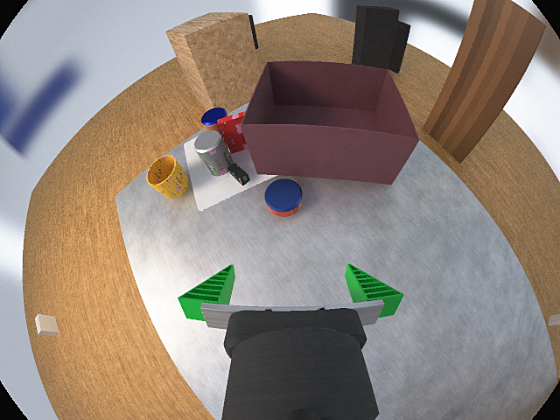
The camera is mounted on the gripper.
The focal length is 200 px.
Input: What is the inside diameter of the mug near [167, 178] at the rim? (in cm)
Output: 9.0
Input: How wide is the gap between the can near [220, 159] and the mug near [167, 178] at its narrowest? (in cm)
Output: 6.3
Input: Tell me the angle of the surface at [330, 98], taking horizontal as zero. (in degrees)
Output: 90
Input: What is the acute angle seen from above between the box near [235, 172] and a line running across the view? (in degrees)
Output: 46
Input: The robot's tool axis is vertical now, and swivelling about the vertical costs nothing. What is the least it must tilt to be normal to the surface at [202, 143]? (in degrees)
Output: 0
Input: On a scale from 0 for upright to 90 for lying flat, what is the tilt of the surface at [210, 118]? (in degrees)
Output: 88
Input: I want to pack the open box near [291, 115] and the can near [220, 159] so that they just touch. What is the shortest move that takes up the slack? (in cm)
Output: 7.3
